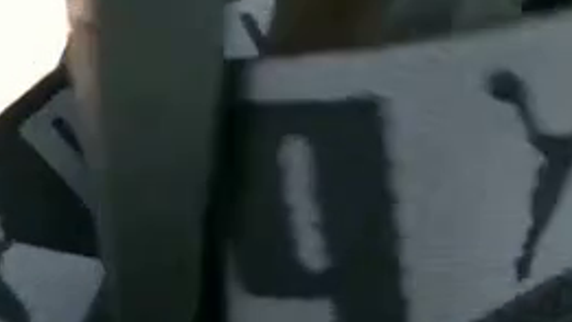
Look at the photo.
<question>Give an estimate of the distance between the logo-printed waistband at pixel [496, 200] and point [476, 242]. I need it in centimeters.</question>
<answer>Just about 0.4 centimetres.</answer>
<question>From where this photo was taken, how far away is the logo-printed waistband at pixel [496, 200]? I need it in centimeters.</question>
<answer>6.5 centimetres or so.</answer>
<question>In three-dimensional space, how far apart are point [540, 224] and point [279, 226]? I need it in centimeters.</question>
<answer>Around 2.6 centimetres, point to point.</answer>
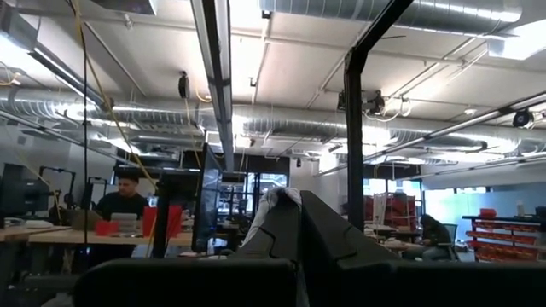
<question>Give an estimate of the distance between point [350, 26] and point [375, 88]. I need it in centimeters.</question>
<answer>Just about 138.2 centimetres.</answer>
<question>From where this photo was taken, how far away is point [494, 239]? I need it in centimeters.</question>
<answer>326.9 centimetres or so.</answer>
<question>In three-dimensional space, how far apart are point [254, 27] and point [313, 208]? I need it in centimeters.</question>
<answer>Around 298.4 centimetres, point to point.</answer>
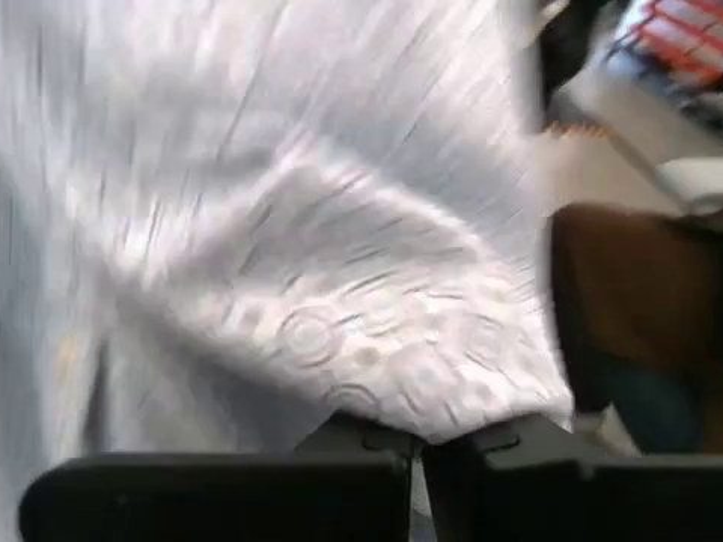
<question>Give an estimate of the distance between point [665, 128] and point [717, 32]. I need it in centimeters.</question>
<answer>Just about 76.1 centimetres.</answer>
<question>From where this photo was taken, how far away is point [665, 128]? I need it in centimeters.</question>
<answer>287.7 centimetres or so.</answer>
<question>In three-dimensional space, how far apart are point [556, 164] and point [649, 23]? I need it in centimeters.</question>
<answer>Around 206.5 centimetres, point to point.</answer>
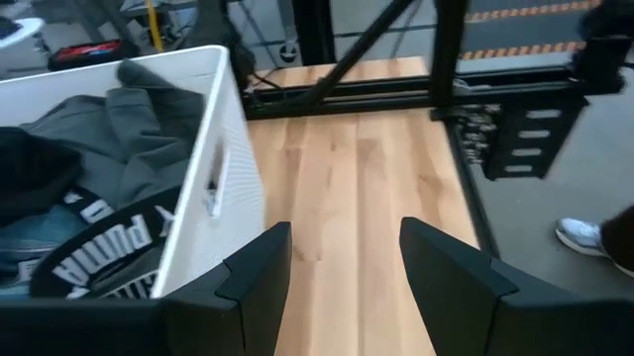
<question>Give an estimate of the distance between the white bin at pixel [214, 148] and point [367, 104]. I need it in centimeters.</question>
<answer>Just about 36.2 centimetres.</answer>
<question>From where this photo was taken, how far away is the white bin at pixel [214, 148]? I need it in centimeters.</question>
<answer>28.2 centimetres or so.</answer>
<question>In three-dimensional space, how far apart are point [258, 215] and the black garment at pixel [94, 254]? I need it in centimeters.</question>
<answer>Around 18.5 centimetres, point to point.</answer>
